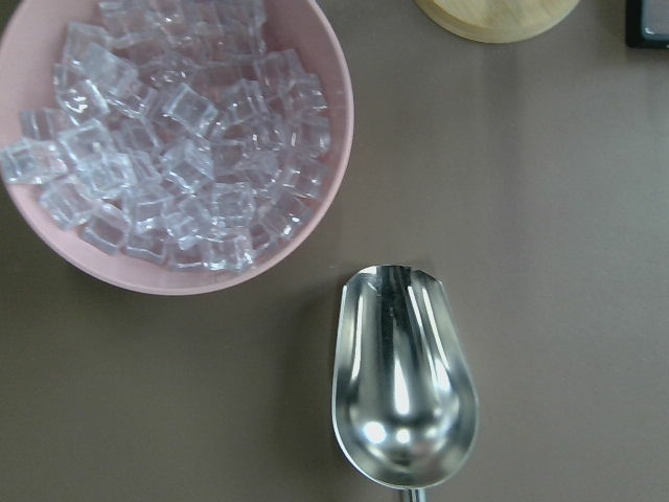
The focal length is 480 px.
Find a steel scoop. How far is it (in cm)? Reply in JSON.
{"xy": [405, 405], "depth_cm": 34.4}
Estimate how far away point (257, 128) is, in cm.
31.8
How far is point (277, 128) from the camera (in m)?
0.315
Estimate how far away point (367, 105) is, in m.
0.367
